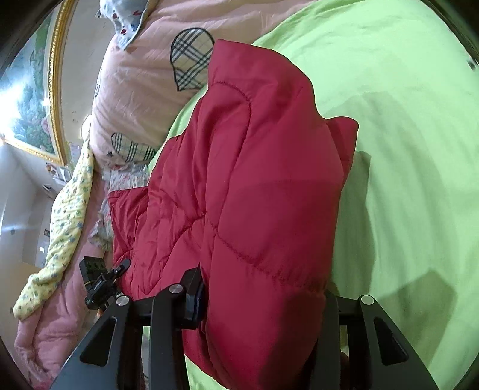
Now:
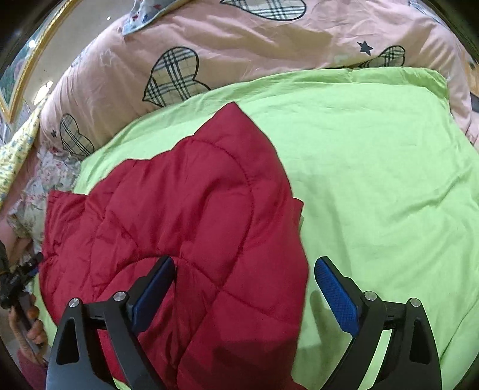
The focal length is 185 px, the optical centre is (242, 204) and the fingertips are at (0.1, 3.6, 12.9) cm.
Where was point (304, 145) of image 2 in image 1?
[355, 76]
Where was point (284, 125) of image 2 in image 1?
[326, 60]
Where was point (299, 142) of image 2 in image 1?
[349, 73]
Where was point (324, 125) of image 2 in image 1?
[367, 47]
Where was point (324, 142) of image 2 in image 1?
[376, 66]
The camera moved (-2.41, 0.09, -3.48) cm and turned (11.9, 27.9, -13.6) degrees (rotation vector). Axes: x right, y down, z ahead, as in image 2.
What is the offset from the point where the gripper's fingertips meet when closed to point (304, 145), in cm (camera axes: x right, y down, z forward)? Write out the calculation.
Same point in image 1: (355, 76)
Lens distortion: too large to triangulate
Depth by eye ≈ 26.0 cm
Right of the camera ≈ 9.3 cm
Down from the camera ≈ -8.9 cm
Offset = (right, down, depth) − fingertips = (9.3, -8.9, 26.0) − (0.1, 3.6, 12.9) = (9.2, -12.5, 13.1) cm
Between the fingers? no
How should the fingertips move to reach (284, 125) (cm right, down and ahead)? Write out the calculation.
Same point in image 1: (326, 60)
Lens distortion: too large to triangulate
Depth by eye ≈ 29.6 cm
Right of the camera ≈ 7.2 cm
Down from the camera ≈ -13.7 cm
Offset = (right, down, depth) − fingertips = (7.2, -13.7, 29.6) − (0.1, 3.6, 12.9) = (7.1, -17.3, 16.7) cm
Between the fingers? no
